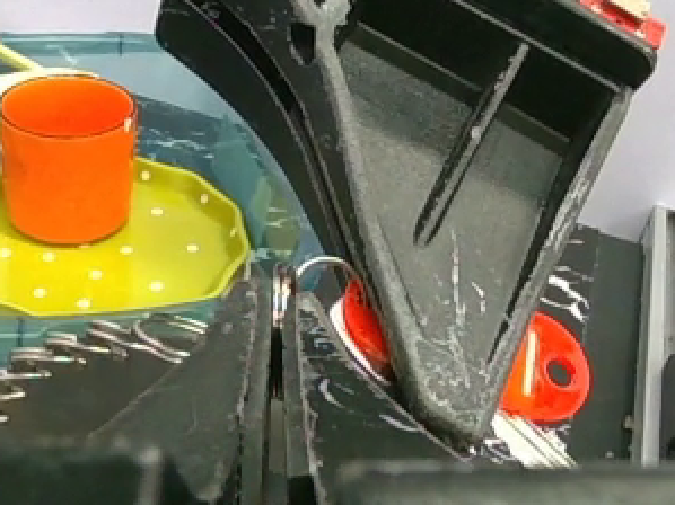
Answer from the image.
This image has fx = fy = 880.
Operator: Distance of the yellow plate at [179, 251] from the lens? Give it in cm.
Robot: 59.0 cm
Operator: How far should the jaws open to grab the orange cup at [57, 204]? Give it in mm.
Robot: 81 mm
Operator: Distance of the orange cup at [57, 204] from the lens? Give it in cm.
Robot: 55.7 cm
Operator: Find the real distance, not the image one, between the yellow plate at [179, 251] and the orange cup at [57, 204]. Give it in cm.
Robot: 8.6 cm
